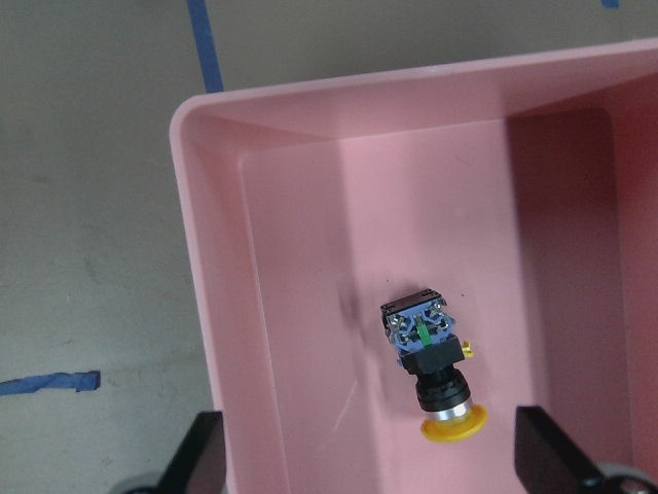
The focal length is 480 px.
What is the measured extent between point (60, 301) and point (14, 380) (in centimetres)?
5.6

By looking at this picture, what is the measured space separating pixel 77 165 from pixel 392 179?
0.180 metres

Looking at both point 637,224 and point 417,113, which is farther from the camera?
point 637,224

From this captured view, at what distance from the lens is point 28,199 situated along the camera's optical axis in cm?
27.3

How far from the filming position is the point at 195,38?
0.268 meters

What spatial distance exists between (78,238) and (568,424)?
1.025ft

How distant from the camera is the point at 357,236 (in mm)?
277

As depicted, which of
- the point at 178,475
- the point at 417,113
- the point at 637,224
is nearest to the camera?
the point at 178,475

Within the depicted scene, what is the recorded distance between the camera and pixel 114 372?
0.927ft

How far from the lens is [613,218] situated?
0.281 m

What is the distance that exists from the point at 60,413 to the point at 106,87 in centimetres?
19.3

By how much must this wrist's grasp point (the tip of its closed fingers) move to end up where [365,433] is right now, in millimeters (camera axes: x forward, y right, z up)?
(126, 9, -53)

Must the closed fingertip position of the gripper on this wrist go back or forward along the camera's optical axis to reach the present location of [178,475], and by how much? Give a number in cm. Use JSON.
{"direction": "back", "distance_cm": 4.9}

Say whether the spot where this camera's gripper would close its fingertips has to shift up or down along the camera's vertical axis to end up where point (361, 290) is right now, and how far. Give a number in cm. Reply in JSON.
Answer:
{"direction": "up", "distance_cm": 3.3}

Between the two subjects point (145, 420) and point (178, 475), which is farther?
point (145, 420)

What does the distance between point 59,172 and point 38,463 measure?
175mm

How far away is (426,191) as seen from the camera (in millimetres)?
276

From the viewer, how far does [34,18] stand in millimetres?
265

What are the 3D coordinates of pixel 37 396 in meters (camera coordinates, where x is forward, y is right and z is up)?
(0.283, -0.174, -0.088)

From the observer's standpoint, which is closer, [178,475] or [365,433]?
[178,475]

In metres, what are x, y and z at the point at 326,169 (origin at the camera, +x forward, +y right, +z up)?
(0.273, -0.002, 0.046)

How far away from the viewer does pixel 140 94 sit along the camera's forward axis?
0.270m

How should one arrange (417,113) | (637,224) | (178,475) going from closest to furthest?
(178,475), (417,113), (637,224)

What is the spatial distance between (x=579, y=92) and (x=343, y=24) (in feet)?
0.427

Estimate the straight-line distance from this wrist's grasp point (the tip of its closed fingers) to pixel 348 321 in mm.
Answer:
121

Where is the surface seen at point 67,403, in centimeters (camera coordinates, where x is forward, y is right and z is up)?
(28.4, -15.7, -9.2)

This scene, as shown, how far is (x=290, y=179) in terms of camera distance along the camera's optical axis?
0.894 ft
